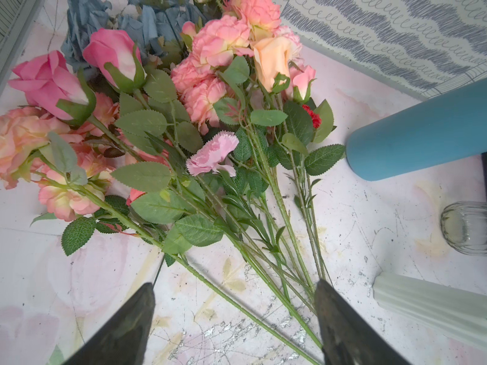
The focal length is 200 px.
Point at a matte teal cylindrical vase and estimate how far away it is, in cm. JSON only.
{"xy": [477, 118], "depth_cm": 22.9}
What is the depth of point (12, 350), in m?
0.219
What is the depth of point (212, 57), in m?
0.216
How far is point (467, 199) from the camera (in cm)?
48.1
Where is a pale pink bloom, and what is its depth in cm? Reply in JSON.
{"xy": [47, 82], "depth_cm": 16.8}
